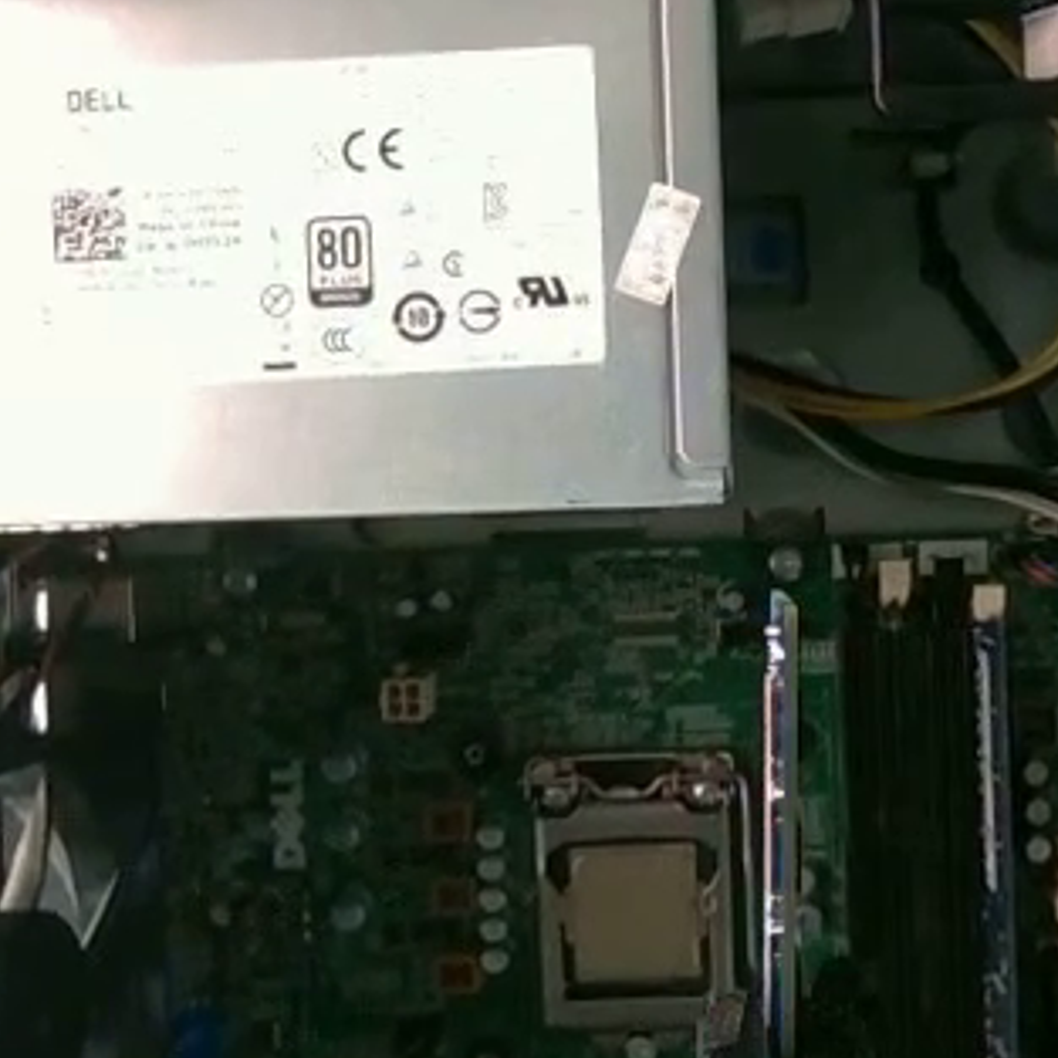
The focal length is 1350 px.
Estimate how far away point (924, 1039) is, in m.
0.313
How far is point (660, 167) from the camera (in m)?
0.178
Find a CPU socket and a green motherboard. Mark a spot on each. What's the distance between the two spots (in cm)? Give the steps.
CPU socket: pixel (640, 829), depth ≈ 31.6 cm
Green motherboard: pixel (458, 802), depth ≈ 31.8 cm
Offset across the image ≈ 4.4 cm
Depth offset = 31.8 - 31.6 = 0.2 cm
Straight-line distance = √(offset across the image² + depth offset²) = √(4.4² + 0.2²) = 4.4 cm
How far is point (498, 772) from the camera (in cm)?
32.1
